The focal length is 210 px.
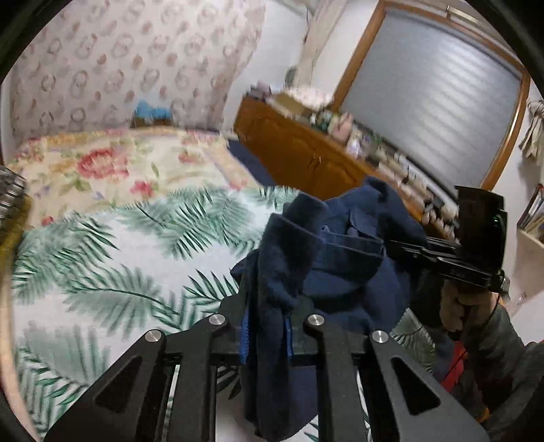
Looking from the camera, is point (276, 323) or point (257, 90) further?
point (257, 90)

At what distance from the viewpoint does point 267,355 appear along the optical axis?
8.5 cm

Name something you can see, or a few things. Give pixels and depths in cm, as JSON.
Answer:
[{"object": "small navy blue garment", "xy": [340, 272], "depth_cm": 15.4}, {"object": "floral bedspread", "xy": [102, 163], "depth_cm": 65.6}, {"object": "palm-leaf blanket", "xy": [102, 272], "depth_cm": 16.3}, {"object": "wooden dresser", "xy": [306, 150], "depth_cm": 138.6}]

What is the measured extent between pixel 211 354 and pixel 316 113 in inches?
71.30

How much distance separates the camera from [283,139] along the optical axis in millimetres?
1522

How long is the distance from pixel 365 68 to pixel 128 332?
2.08m

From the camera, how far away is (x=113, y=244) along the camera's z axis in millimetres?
191

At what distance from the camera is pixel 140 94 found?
1206 mm

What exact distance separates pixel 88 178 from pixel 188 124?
51.59 inches

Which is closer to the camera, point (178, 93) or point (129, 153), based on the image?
point (129, 153)

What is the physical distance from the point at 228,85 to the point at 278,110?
1.839 feet

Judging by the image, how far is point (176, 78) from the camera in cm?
128.2

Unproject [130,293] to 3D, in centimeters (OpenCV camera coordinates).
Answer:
(-13.1, 6.2, 16.5)

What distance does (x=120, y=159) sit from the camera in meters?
0.72

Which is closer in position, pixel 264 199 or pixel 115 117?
pixel 264 199

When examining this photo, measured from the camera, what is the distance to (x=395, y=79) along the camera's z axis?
3.634 feet

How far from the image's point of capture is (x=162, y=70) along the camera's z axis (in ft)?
3.82

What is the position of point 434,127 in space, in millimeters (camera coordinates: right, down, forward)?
(1193, -725, 1007)
